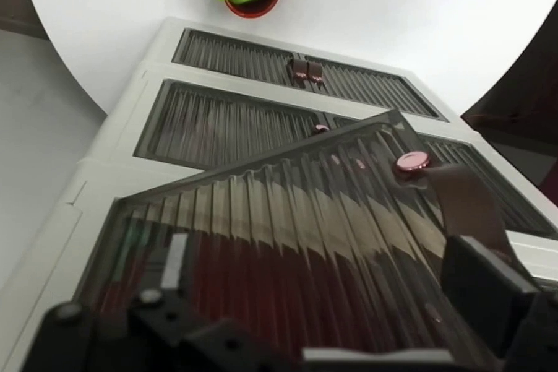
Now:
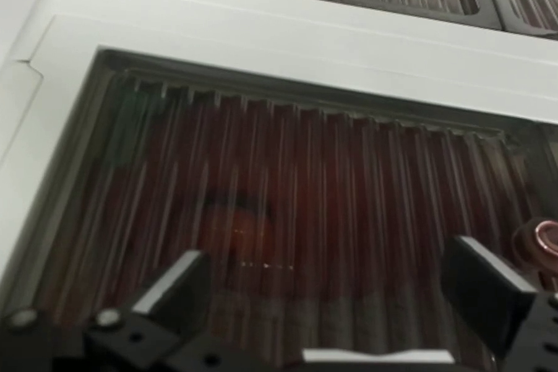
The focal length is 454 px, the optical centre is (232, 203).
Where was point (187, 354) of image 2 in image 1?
on the gripper
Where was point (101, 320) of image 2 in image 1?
on the gripper
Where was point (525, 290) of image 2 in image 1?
on the gripper
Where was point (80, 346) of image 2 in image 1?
on the gripper
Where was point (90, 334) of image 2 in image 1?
on the gripper
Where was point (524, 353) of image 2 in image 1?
on the gripper
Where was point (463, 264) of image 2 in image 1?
on the gripper
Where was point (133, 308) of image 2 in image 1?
on the gripper
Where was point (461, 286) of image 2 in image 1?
on the gripper
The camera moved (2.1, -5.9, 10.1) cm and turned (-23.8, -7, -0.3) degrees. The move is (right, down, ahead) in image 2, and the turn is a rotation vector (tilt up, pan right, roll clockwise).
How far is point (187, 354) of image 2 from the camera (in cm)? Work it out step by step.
Match in image 1: it moves with the camera, so can't triangulate
Depth by eye ≈ 9.4 cm
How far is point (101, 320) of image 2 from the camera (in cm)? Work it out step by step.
Match in image 1: it moves with the camera, so can't triangulate
Depth by eye ≈ 11.1 cm
